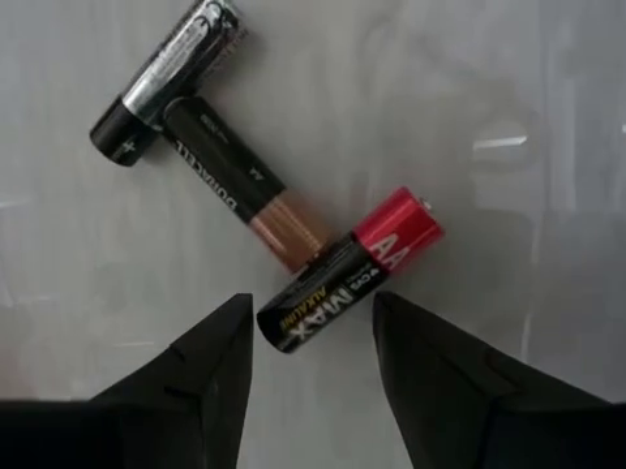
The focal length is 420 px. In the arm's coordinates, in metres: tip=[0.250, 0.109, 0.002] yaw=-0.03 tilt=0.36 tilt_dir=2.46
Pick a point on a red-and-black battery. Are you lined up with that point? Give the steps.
Red-and-black battery: at (350, 272)
Spot straight below the gripper: (310, 311)
Error right in the image ≈ 0.012 m
Error up in the image ≈ 0.013 m
Image right, in the arm's axes = (cos(yaw), sin(yaw)) = (cos(-0.03), sin(-0.03)) = (1.000, -0.030)
Image up, in the arm's axes = (-sin(yaw), cos(yaw)) = (0.030, 1.000)
Move = error right * image right + error up * image up = 0.012 * (1.000, -0.030) + 0.013 * (0.030, 1.000) = (0.012, 0.013) m
Goal = tip + move = (0.250, 0.109) + (0.012, 0.013) = (0.262, 0.122) m
Distance to move = sqrt(0.012^2 + 0.013^2) = 0.018 m
Lined up (within 0.02 m)? 0.018 < 0.02, so yes
